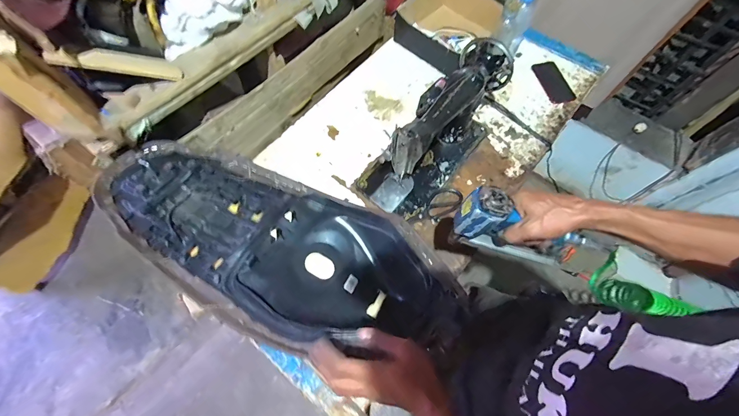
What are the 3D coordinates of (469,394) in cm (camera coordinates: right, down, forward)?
(17.2, 32.1, 54.4)

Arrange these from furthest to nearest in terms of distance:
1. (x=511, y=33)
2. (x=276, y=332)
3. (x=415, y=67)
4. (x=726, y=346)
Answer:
(x=415, y=67) → (x=511, y=33) → (x=276, y=332) → (x=726, y=346)

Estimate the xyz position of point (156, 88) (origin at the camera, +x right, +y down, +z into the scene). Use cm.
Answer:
(-47.7, -26.8, 70.6)

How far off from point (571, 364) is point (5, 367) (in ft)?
7.076

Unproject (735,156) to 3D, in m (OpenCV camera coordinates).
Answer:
(1.249, -0.176, 1.079)

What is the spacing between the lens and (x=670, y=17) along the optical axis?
1.332 m

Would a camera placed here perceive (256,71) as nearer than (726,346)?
No

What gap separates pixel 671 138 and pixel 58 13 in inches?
74.30

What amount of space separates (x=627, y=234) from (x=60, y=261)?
2093mm

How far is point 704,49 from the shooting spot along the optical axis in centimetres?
133.9

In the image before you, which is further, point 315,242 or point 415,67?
point 415,67

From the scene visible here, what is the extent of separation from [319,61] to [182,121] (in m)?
0.455

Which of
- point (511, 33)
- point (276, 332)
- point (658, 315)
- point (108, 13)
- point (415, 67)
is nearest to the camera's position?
point (658, 315)

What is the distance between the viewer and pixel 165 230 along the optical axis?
0.647 meters

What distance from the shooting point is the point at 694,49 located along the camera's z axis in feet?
4.487

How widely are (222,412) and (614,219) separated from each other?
1.353 metres

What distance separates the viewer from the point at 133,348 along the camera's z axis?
4.518 feet

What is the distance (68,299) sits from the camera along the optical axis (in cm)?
146.8

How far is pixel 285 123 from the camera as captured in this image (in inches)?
41.76

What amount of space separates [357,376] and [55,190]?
2.013m

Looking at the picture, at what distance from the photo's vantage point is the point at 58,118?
62.4 centimetres

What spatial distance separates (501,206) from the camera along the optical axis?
42.8 cm
